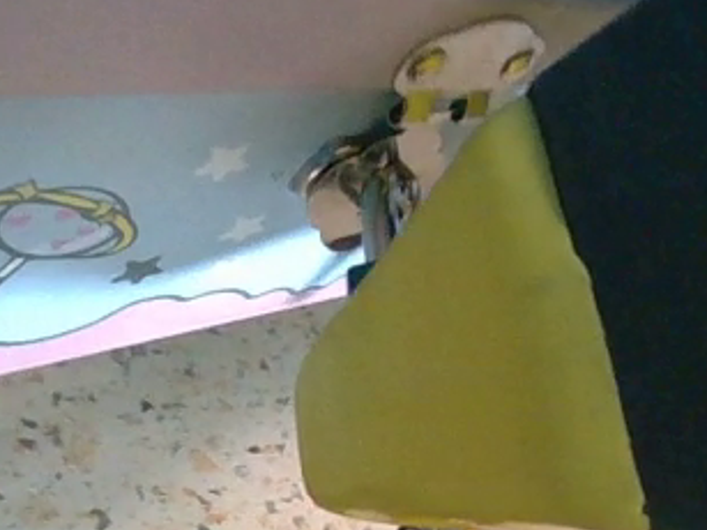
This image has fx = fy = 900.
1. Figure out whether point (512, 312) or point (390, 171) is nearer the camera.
Point (512, 312) is closest.
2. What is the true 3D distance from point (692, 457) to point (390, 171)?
Close to 2.3 inches.
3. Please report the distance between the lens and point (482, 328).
That's 2.8 inches.
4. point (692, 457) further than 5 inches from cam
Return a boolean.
False
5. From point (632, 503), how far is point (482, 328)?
0.7 inches or so.
